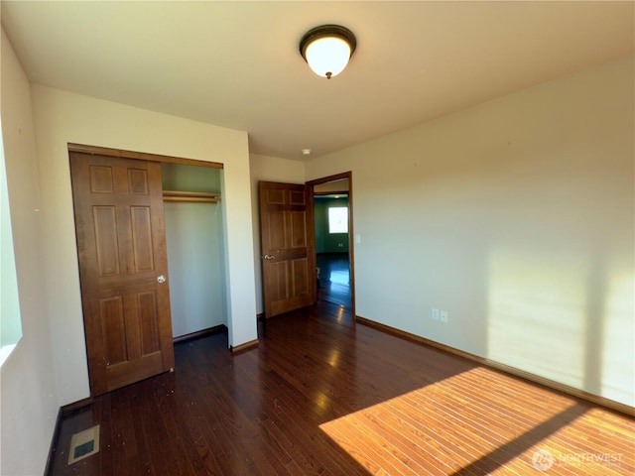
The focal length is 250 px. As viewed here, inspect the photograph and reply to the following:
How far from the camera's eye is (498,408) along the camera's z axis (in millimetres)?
1936

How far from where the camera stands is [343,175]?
12.7 ft

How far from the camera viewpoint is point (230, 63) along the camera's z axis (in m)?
1.74

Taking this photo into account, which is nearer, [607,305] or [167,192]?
[607,305]

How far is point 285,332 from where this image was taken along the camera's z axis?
340 centimetres

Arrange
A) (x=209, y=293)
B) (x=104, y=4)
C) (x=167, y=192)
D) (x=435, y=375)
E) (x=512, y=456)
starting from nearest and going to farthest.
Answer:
(x=104, y=4) < (x=512, y=456) < (x=435, y=375) < (x=167, y=192) < (x=209, y=293)

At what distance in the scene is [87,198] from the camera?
213cm

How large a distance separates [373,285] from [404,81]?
2.47m

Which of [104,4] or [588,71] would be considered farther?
[588,71]

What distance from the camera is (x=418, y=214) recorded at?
3.02m

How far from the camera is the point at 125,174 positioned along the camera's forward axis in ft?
7.52

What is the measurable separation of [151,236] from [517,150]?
3508 millimetres

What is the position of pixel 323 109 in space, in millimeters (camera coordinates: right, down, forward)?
(64, -1266, 2480)

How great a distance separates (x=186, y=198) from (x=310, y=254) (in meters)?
2.16

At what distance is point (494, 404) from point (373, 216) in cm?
231

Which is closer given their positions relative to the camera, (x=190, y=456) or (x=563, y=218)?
(x=190, y=456)

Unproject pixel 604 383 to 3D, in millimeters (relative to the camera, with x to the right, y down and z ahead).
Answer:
(2204, 1115, 1932)

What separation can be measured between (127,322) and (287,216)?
2483 mm

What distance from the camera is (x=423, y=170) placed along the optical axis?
296 cm

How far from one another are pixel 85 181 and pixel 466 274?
3.66 metres

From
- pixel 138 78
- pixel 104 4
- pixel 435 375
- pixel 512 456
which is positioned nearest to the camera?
pixel 104 4

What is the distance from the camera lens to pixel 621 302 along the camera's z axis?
1854mm

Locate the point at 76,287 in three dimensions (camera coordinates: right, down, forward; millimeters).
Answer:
(-1971, 402, 2062)
